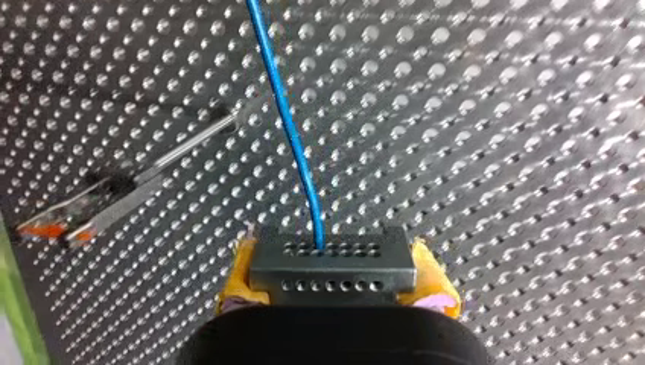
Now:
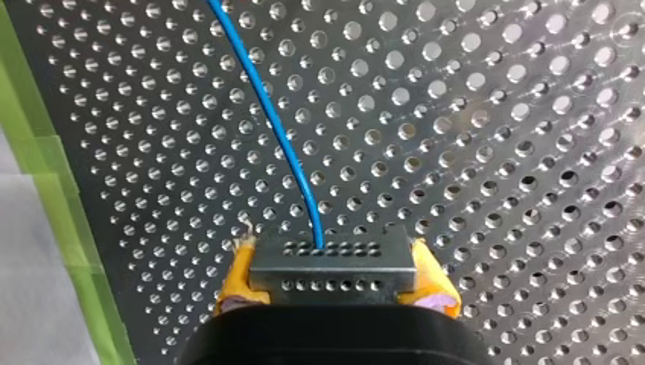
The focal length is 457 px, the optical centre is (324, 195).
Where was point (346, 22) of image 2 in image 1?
[211, 182]
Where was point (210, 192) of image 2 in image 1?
[105, 249]
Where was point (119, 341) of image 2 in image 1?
[26, 322]
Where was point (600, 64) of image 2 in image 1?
hidden
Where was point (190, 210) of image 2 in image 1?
[89, 257]
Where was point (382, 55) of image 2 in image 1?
[233, 210]
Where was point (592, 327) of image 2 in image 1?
out of view
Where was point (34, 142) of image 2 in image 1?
out of view
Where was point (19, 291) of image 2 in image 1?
out of view
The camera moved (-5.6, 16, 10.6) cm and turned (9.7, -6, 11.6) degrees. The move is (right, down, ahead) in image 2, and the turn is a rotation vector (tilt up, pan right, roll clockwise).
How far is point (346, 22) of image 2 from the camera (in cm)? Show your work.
Same point in image 1: (211, 182)
Lens distortion: small
Without the rotation = (211, 182) rotated by (-9.7, 6, -11.6) degrees = (267, 277)
Disparity in y = 277 - 22 = 255 px
Pixels from centre = 277 - 195 = 82 px
Depth = (focal length × move down - pixels from centre × move ahead) / disparity = (457 × 16 - 82 × 10.6) / 255 = (7312 - 869.2) / 255 = 6442.8 / 255 = 25.3 cm
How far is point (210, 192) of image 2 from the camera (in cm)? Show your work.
Same point in image 1: (105, 249)
Lens distortion: small
Without the rotation = (105, 249) rotated by (-9.7, 6, -11.6) degrees = (176, 364)
Disparity in y = 364 - 192 = 172 px
Pixels from centre = 364 - 195 = 169 px
Depth = (focal length × move down - pixels from centre × move ahead) / disparity = (457 × 16 - 169 × 10.6) / 172 = (7312 - 1791.4) / 172 = 5520.6 / 172 = 32.1 cm
